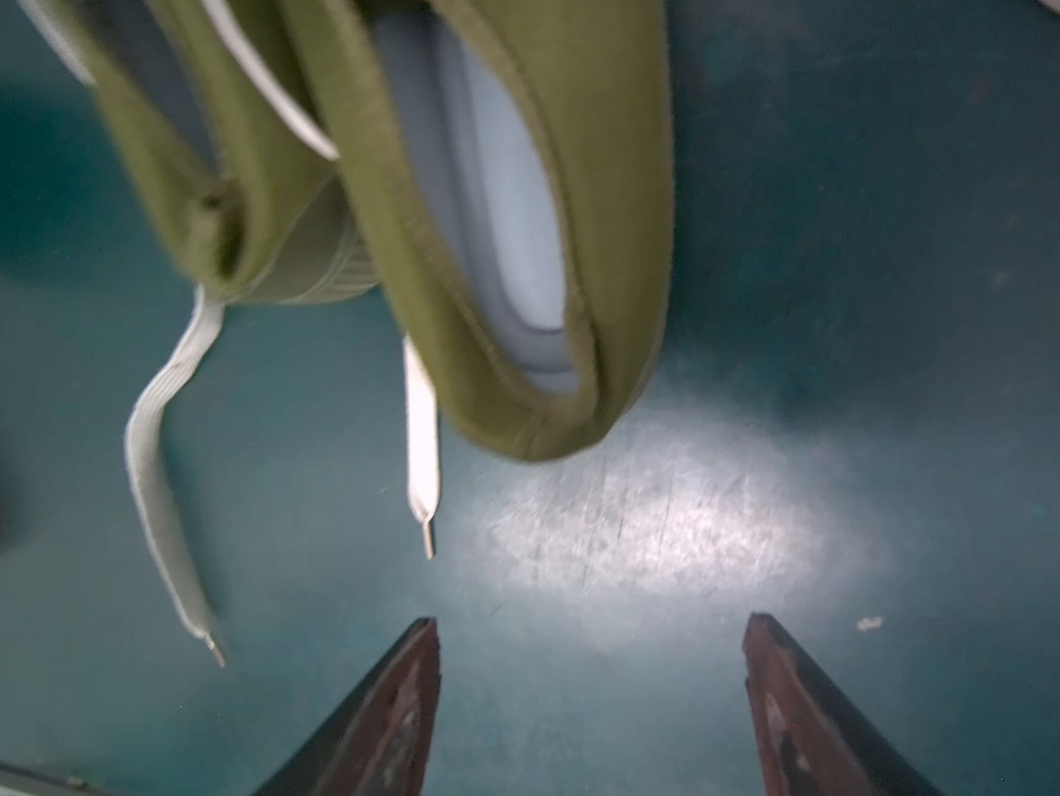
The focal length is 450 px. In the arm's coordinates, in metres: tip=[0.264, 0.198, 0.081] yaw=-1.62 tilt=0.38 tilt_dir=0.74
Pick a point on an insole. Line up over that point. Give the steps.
Insole: pixel (475, 159)
Going straight down, the gripper lands at: (636, 499)
Offset right in the picture ≈ -0.037 m
Offset up in the picture ≈ 0.099 m
Picture right, in the arm's axes = (cos(yaw), sin(yaw)) = (cos(-1.62), sin(-1.62)) = (-0.049, -0.999)
Picture up, in the arm's axes = (-sin(yaw), cos(yaw)) = (0.999, -0.049)
Move = offset right · picture right + offset up · picture up = -0.037 · (-0.049, -0.999) + 0.099 · (0.999, -0.049) = (0.101, 0.032) m
Target = tip + move = (0.264, 0.198) + (0.101, 0.032) = (0.365, 0.230) m
Distance to move = √(0.101² + 0.032²) = 0.106 m
Lined up before moving (within 0.02 m)? 0.106 ≥ 0.02, so no
